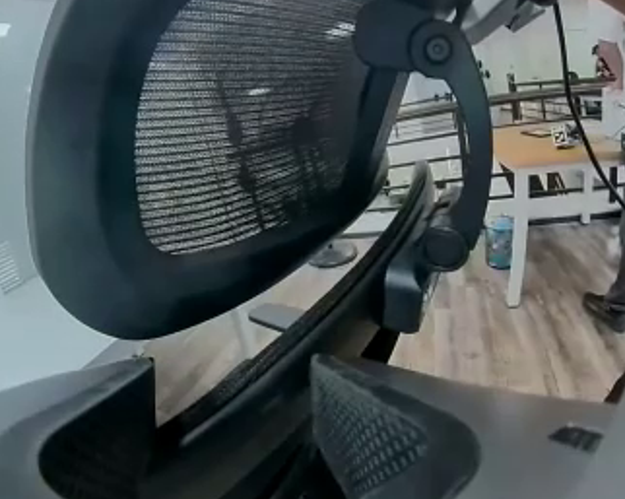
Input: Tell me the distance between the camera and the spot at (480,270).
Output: approximately 1.73m
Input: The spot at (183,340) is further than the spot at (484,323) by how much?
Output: approximately 0.27m
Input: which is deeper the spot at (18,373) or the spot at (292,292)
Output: the spot at (292,292)
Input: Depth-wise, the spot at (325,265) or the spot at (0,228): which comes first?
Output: the spot at (0,228)
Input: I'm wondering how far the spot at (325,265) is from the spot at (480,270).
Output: approximately 1.03m
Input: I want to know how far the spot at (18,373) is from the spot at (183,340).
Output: approximately 1.24m
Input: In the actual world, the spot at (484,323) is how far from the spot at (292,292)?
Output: approximately 1.14m
